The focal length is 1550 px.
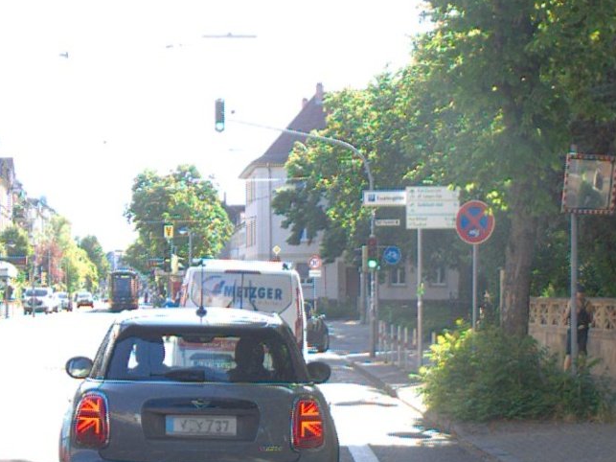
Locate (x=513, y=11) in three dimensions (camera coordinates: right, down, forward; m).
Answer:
(2.62, -2.67, 20.14)

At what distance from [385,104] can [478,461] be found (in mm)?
43747

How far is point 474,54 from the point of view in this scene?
20.4m

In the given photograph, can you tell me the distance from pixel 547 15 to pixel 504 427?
5009 mm

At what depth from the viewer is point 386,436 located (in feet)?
59.8

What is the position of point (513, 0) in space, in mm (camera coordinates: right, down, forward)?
(2645, -2817, 20204)

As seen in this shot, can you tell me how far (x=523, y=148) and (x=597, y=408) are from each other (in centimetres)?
335

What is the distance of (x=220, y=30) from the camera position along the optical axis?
147ft

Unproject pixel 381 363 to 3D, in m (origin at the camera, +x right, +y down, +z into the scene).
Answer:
(1.67, 2.89, 35.33)

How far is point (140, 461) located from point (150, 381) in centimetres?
46

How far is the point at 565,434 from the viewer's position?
720 inches

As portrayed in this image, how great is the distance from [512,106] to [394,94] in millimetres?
38520

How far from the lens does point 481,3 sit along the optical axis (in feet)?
68.3

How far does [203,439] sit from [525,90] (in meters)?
12.6

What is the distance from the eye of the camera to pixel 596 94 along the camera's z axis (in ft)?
82.9

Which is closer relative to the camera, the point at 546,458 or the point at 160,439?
the point at 160,439

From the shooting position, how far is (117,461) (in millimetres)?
8811

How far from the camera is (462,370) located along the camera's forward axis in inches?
833

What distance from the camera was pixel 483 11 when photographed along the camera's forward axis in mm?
19898
